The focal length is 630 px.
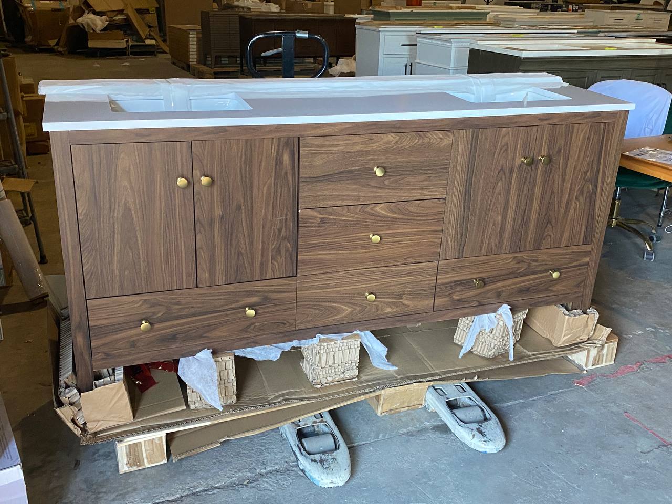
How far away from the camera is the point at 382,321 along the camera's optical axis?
2303mm

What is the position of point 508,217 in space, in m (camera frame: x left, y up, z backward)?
(-0.63, 0.13, -2.32)

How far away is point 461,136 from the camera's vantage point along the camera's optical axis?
6.95 feet

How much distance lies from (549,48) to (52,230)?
12.9 ft

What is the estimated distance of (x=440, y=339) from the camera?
2.62m

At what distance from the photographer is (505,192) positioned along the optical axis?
7.46 feet

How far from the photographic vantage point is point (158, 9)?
41.1 feet

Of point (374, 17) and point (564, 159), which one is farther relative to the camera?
point (374, 17)

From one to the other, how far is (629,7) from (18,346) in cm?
1019

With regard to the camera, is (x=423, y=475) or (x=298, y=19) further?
(x=298, y=19)

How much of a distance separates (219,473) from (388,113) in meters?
1.27

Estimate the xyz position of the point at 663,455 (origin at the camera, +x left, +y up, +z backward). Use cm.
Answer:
(-114, -71, -219)

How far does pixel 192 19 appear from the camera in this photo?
38.7 feet

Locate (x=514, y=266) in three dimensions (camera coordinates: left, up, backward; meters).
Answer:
(-0.68, -0.06, -2.42)

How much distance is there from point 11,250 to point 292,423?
4.83ft

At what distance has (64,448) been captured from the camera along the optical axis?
2.12 metres

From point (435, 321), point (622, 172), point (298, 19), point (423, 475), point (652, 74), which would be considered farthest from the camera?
point (298, 19)

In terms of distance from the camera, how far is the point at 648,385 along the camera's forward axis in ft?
8.46

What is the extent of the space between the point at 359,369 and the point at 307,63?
777 centimetres

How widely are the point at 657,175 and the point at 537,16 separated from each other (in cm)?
590

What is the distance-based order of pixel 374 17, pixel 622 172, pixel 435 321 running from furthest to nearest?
pixel 374 17
pixel 622 172
pixel 435 321

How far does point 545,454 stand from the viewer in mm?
2178

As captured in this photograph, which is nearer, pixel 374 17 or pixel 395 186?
pixel 395 186
